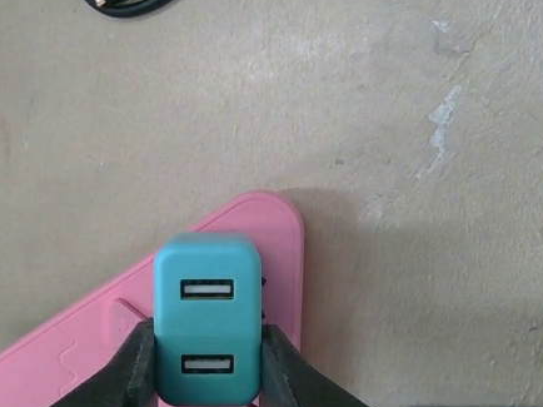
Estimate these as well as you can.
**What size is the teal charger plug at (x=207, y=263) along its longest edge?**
Probably 41 mm.

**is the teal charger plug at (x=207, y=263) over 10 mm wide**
yes

